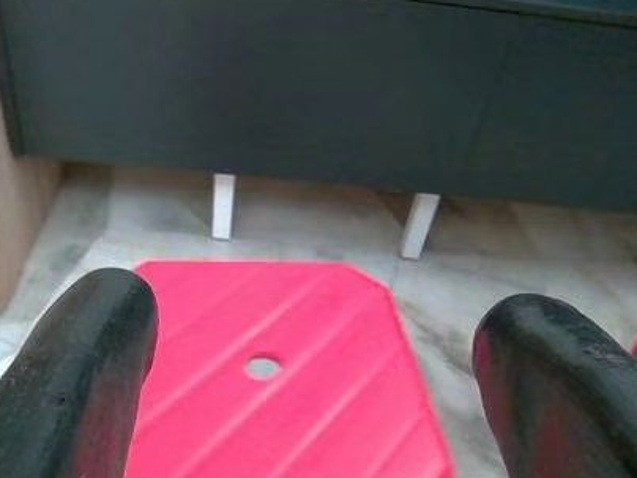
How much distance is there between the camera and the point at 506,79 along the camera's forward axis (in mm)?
1022

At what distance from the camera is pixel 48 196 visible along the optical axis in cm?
123.6

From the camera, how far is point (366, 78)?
100.1 cm

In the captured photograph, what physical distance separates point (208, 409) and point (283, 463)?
0.067m

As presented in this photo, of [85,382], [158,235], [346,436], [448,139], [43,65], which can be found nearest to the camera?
[85,382]

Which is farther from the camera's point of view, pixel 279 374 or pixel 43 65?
pixel 43 65

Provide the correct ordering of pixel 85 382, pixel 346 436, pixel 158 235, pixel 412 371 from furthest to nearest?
pixel 158 235 → pixel 412 371 → pixel 346 436 → pixel 85 382

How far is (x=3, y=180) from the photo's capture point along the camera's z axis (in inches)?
39.50

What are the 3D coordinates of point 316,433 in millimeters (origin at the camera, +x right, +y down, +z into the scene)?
(-2, 138, 445)

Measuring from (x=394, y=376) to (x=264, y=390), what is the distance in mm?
107

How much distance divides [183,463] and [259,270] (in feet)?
0.686

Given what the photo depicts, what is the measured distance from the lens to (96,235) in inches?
48.28

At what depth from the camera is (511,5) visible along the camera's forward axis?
954mm

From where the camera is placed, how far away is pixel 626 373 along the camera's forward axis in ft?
0.247

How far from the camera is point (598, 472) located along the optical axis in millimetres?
70

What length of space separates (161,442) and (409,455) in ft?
0.568

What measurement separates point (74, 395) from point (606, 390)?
59mm

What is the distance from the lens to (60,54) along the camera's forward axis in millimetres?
939

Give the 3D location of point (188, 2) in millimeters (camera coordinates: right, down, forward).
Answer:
(-184, -332, 913)

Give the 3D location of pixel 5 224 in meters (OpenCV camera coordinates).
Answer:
(-0.517, -0.024, 1.020)

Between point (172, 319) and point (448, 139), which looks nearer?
point (172, 319)

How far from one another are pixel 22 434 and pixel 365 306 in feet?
1.666

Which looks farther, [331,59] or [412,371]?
[331,59]
